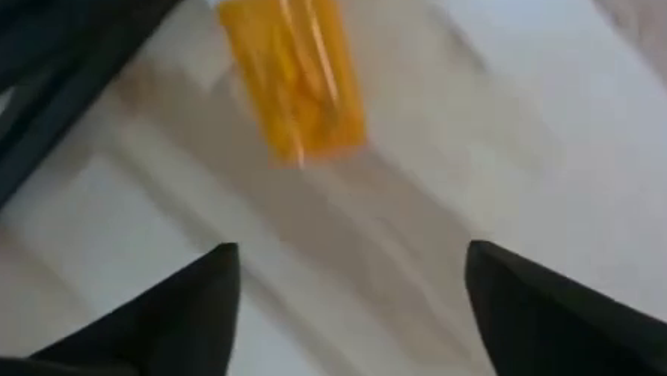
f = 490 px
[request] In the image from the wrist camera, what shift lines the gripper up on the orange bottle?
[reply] 0.017 m to the left, then 0.040 m up
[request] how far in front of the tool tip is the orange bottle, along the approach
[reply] about 0.081 m
